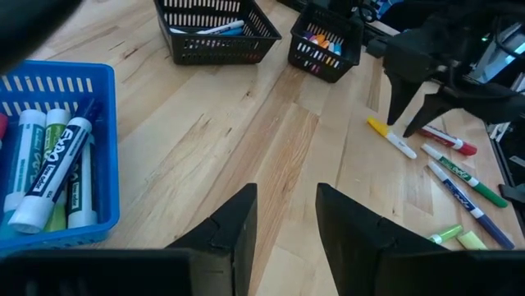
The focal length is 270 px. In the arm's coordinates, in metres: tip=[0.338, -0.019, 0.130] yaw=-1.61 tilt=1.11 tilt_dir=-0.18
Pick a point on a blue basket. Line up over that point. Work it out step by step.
Blue basket: at (110, 156)
Going straight down, the gripper lands at: (229, 289)
Offset right in the picture ≈ -0.100 m
Offset up in the picture ≈ 0.060 m
Picture right, in the arm's axes = (cos(yaw), sin(yaw)) = (cos(-1.61), sin(-1.61)) = (-0.039, -0.999)
Picture up, in the arm's axes = (-sin(yaw), cos(yaw)) = (0.999, -0.039)
Move = offset right × picture right + offset up × picture up = -0.100 × (-0.039, -0.999) + 0.060 × (0.999, -0.039) = (0.064, 0.098) m
Target = tip + move = (0.338, -0.019) + (0.064, 0.098) = (0.402, 0.079) m
Length of the move = √(0.064² + 0.098²) = 0.117 m
Lined up before moving (within 0.02 m)? 0.117 ≥ 0.02, so no
